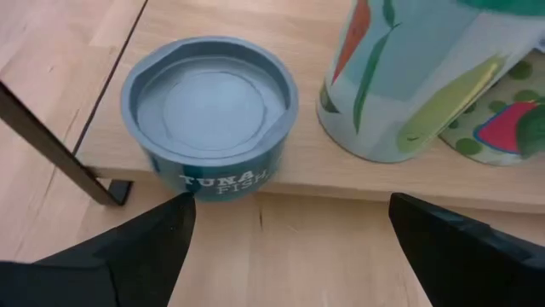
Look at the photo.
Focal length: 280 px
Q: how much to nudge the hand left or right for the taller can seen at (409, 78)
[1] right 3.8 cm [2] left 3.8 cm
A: [1] right 3.8 cm
